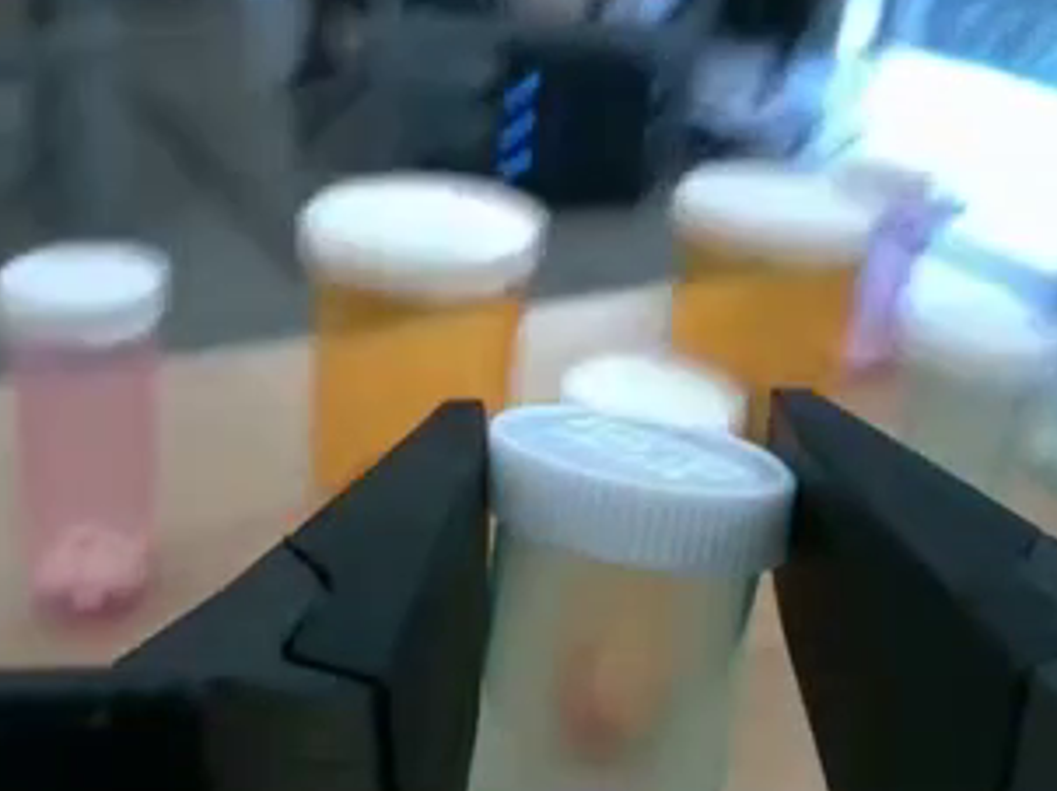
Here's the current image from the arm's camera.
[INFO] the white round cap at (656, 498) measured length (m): 0.025
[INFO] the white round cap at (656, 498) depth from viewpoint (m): 0.089
